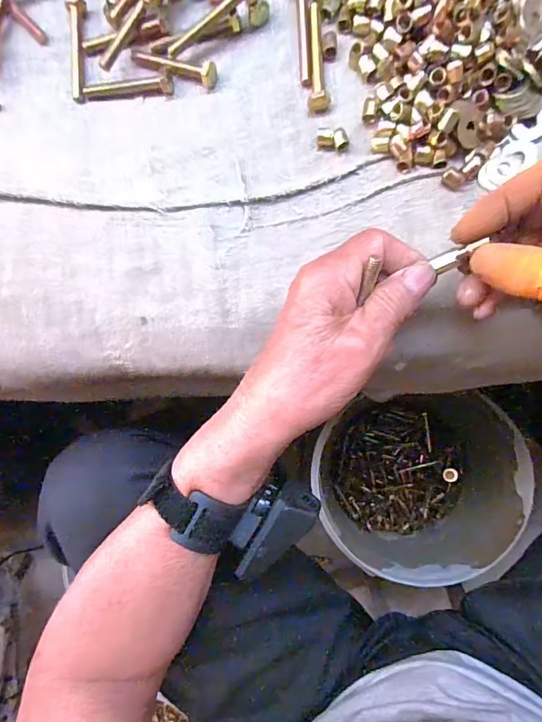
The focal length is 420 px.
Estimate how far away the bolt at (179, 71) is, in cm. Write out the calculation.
Edge pixels: (131, 52), (217, 81)
Actual span: about 6.2 cm
Span in the image = sqrt((217 - 131)^2 + (81 - 52)^2) = 91 px
Depth = focal length * actual span / span in the image = 420 * 6.2 / 91 = 28.6 cm
